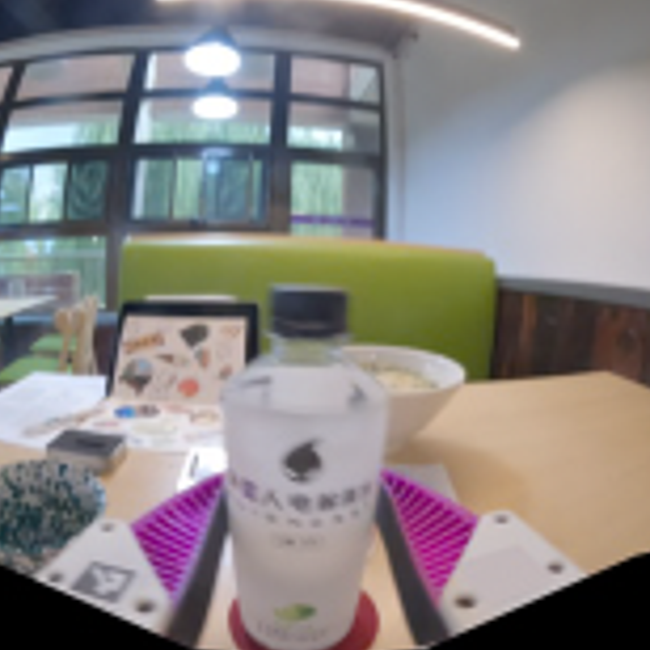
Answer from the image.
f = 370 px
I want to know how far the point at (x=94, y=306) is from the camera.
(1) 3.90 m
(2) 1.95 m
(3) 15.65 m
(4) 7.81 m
2
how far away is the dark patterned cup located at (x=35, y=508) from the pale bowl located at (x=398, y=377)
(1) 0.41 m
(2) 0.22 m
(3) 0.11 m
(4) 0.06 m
1
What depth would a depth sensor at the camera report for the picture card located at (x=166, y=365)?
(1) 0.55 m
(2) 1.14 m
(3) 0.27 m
1
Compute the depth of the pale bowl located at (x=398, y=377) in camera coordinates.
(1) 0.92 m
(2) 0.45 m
2
